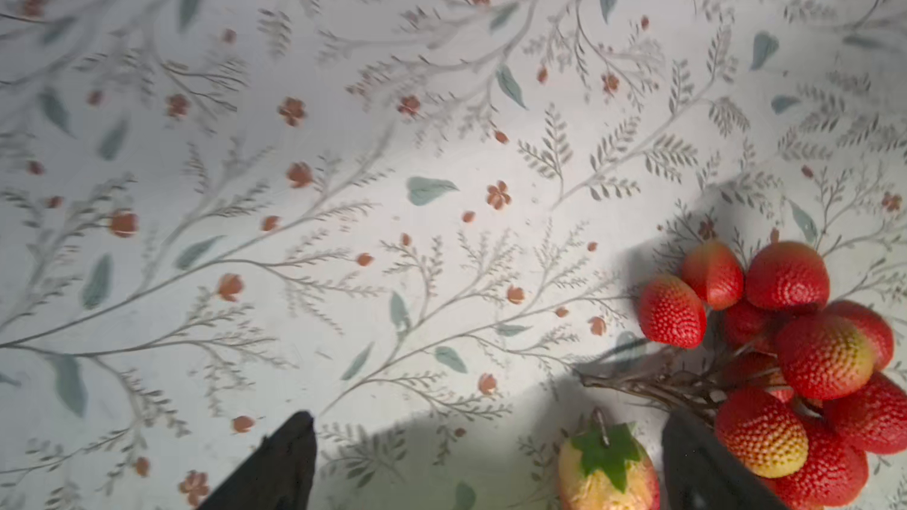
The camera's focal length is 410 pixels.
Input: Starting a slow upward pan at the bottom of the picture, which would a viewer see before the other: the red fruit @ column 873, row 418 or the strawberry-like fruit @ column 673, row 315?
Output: The red fruit
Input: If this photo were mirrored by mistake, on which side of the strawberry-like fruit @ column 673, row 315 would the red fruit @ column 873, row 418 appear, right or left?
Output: Left
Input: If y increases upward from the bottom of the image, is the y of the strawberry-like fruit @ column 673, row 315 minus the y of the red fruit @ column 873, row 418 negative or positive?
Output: Positive
